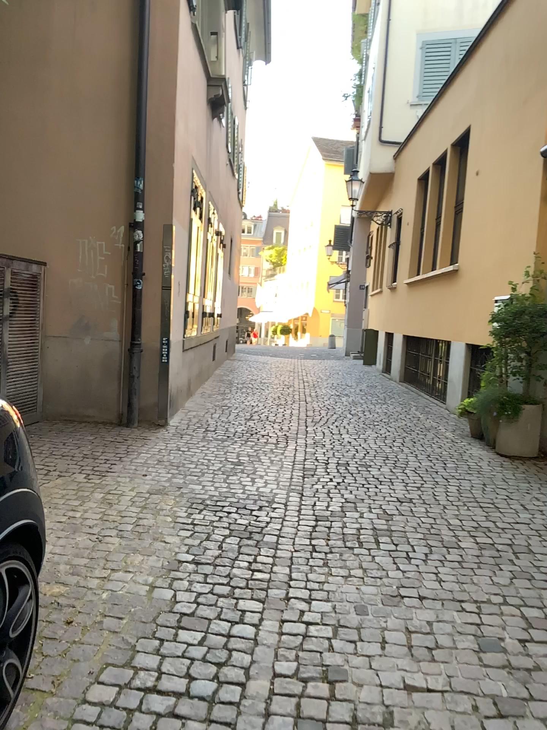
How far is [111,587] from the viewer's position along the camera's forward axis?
2.70m

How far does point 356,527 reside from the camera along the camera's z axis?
12.1 ft

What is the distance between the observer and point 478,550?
341 centimetres

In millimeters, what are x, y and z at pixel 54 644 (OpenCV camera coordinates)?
(-807, 1062, 2242)

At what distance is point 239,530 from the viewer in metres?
3.56

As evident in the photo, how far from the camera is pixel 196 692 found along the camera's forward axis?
6.68ft

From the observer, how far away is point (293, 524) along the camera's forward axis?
3717mm

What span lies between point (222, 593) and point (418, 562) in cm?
111

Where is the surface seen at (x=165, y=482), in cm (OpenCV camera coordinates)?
(-79, 92, 445)

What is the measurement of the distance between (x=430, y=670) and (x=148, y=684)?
1.01 m

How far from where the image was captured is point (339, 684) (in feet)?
6.96

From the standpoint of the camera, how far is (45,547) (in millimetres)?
3068

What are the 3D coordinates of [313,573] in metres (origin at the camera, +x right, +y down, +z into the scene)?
(0.20, 1.08, 3.02)

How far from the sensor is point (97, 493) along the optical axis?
13.1 feet

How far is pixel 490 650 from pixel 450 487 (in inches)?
91.2
